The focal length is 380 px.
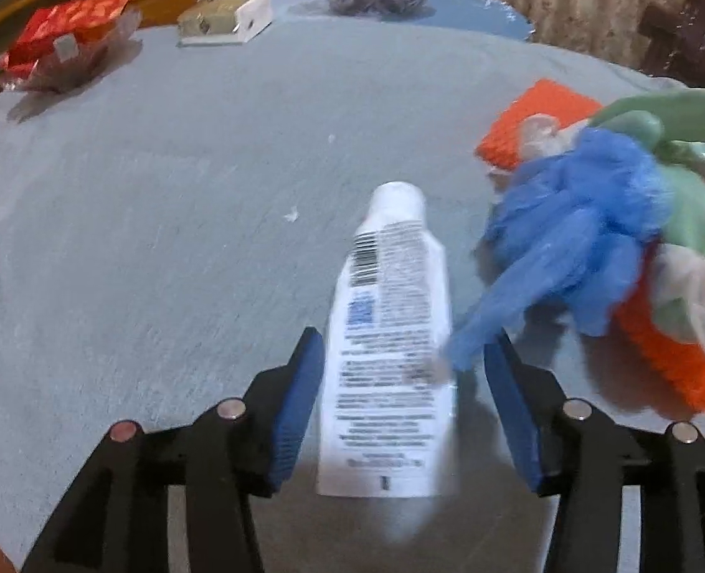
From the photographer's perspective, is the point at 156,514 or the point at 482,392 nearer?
the point at 156,514

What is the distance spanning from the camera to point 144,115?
29.3 centimetres

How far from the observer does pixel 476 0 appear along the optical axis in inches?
26.37

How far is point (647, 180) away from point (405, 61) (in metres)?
0.310

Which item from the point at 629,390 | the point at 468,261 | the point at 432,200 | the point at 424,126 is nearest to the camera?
the point at 629,390

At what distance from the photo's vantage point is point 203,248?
0.608 feet

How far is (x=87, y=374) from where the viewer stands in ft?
0.458

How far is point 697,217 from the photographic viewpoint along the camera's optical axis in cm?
9.9

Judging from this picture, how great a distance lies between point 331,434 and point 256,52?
42.3 centimetres

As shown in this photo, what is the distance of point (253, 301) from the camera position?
16.5 cm

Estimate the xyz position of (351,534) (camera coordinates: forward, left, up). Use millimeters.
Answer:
(105, 3, -80)

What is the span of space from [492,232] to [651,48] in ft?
4.410

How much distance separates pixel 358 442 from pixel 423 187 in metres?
0.145

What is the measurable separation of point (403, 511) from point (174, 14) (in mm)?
1295

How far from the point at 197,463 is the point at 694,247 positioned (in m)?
0.167

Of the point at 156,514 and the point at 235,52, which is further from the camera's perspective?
the point at 235,52

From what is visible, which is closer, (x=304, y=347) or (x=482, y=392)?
(x=304, y=347)

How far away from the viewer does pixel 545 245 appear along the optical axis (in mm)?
117

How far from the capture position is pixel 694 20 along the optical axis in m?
0.815

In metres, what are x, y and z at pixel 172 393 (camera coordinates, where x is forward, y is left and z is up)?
(0.137, 0.072, -0.043)

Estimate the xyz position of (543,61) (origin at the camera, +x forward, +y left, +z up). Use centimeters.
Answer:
(33.2, -20.6, 24.7)

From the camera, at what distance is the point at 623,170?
10.6 cm

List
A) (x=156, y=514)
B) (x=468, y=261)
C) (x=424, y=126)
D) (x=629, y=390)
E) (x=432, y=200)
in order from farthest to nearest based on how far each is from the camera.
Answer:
(x=424, y=126)
(x=432, y=200)
(x=468, y=261)
(x=629, y=390)
(x=156, y=514)
